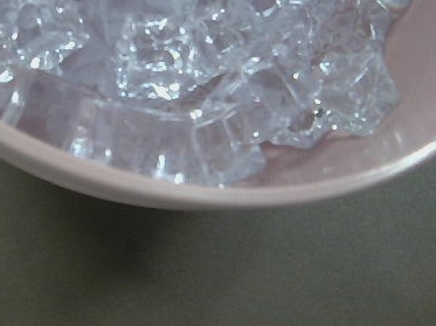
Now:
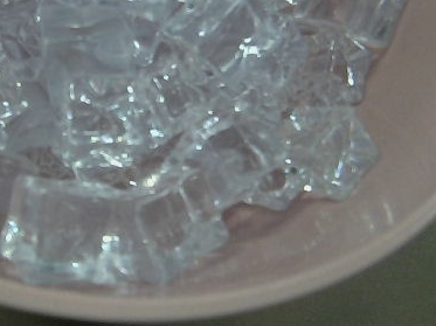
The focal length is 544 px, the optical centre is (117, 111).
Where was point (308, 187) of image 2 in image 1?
[334, 126]
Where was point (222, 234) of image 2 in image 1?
[260, 162]
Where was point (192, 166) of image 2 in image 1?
[232, 102]
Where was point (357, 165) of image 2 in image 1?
[379, 106]
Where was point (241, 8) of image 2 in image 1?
out of view
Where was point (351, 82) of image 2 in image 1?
[373, 37]
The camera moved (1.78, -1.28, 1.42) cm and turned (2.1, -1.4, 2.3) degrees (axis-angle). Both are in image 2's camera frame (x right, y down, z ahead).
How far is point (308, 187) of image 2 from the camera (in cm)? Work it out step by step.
Match in image 1: (334, 126)
Lens distortion: small
With the camera's turn undone = (334, 126) rotated by (-2.1, 1.4, -2.3) degrees = (351, 137)
Disparity in y = 137 − 187 = -50 px
Pixels from centre = 137 − 111 = 26 px
Depth = (focal length × move down − pixels from centre × move ahead) / disparity = (544 × (-1.28) − 26 × 1.42) / (-50) = (-696.32 − 36.92) / (-50) = -733.24 / (-50) = 14.7 cm
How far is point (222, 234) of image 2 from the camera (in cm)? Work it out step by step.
Match in image 1: (260, 162)
Lens distortion: small
With the camera's turn undone = (260, 162) rotated by (-2.1, 1.4, -2.3) degrees = (277, 176)
Disparity in y = 176 − 234 = -58 px
Pixels from centre = 176 − 111 = 65 px
Depth = (focal length × move down − pixels from centre × move ahead) / disparity = (544 × (-1.28) − 65 × 1.42) / (-58) = (-696.32 − 92.3) / (-58) = -788.62 / (-58) = 13.6 cm
